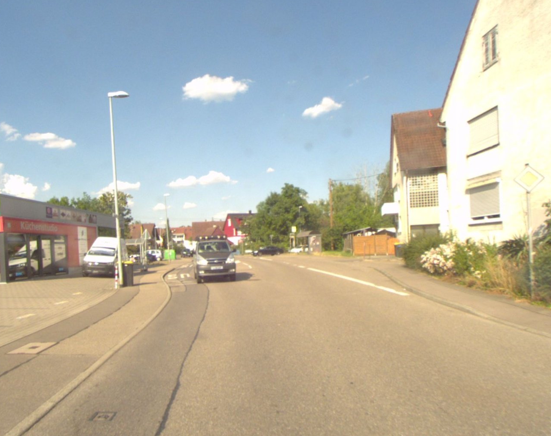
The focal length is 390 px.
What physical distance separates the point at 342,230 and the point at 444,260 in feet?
112

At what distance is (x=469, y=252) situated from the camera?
14600 millimetres

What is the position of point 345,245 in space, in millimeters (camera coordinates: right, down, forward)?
(7661, 3348, 46908)

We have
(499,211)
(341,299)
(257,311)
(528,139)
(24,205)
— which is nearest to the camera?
(257,311)

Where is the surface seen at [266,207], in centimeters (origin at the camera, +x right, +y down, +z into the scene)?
(-224, -174, 7193)

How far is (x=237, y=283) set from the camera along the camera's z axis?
18680 millimetres

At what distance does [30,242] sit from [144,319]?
14096mm

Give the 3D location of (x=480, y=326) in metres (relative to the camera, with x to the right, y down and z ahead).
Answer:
(3.90, 2.15, 8.06)

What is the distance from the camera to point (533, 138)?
1384 cm

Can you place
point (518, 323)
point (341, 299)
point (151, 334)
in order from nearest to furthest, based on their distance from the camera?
point (151, 334)
point (518, 323)
point (341, 299)

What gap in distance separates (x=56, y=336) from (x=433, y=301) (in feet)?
30.4

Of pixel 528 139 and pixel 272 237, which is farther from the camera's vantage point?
pixel 272 237

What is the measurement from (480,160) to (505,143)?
4.55 feet

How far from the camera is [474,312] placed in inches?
357

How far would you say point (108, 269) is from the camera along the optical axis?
2111 cm

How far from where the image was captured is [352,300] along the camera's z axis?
1192 centimetres

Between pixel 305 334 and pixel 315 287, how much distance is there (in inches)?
323

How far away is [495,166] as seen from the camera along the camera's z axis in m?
15.6

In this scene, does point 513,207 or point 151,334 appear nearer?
point 151,334

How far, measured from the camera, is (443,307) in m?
10.0

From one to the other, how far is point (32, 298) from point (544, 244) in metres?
16.2

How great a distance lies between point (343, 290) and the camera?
14.5m

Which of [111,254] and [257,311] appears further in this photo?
[111,254]
